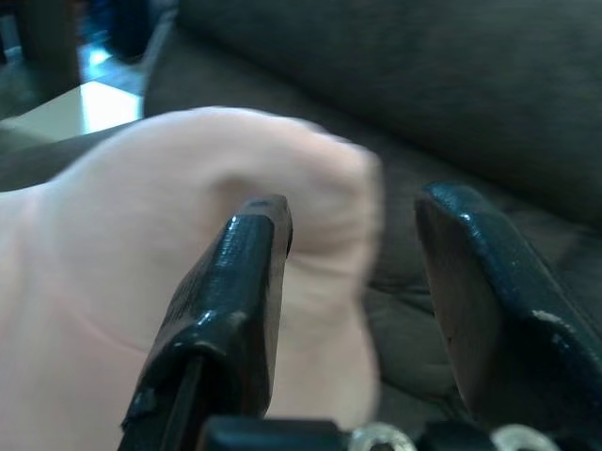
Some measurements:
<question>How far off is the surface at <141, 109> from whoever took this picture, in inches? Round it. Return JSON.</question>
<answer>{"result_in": 25}</answer>
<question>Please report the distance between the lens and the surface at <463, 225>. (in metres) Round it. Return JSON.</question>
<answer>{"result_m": 0.07}</answer>
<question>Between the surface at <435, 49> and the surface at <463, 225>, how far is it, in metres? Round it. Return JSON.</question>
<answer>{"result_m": 0.42}</answer>
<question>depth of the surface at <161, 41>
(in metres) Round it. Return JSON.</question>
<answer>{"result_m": 0.61}</answer>
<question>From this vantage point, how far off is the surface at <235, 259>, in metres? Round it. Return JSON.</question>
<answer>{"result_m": 0.06}</answer>
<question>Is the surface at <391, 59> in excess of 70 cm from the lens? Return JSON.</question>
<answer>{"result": false}</answer>
